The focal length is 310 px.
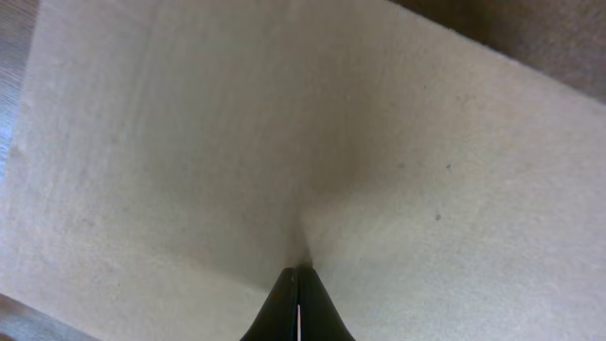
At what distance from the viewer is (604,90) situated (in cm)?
16.3

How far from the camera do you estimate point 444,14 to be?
6.39 inches

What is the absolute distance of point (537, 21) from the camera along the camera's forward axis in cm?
15.9

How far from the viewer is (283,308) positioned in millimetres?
67

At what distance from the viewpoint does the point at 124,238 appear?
0.11 m

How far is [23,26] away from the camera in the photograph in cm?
19.3

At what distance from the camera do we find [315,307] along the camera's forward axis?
0.07 metres
